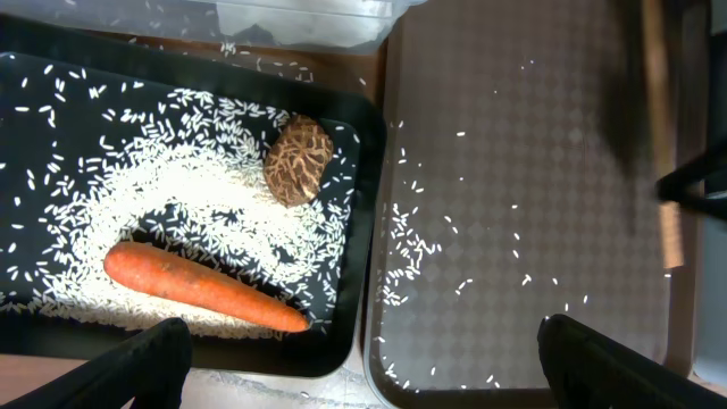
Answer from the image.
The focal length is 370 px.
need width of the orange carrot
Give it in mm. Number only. 24
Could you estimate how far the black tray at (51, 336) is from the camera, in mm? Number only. 229
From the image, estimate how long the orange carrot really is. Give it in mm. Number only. 136
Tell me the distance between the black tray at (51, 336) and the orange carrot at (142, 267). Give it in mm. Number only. 73
